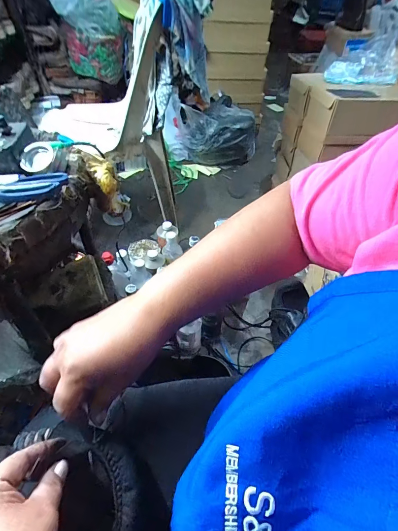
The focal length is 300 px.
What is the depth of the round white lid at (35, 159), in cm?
42.0
